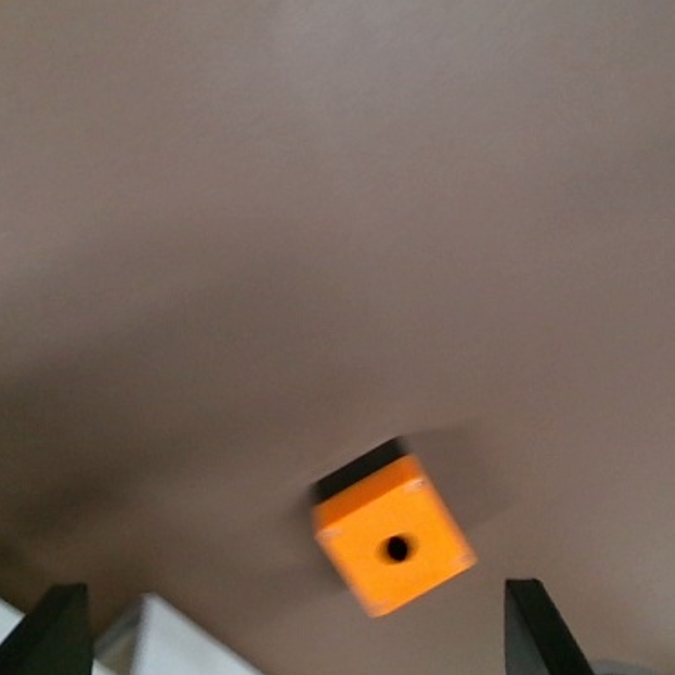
The orange cube at pixel (x=391, y=539) closer than 50 centimetres to the fingertips? Reply YES or NO.
YES.
